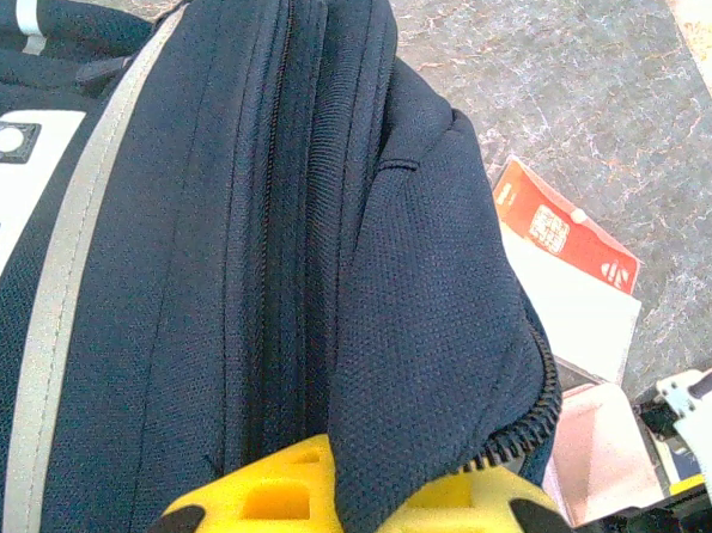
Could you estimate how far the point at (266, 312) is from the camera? 0.100 meters
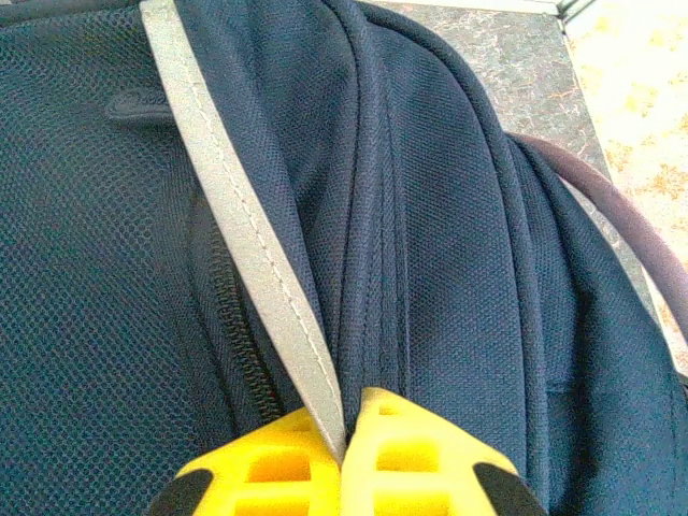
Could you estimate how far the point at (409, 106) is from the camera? 0.127 meters
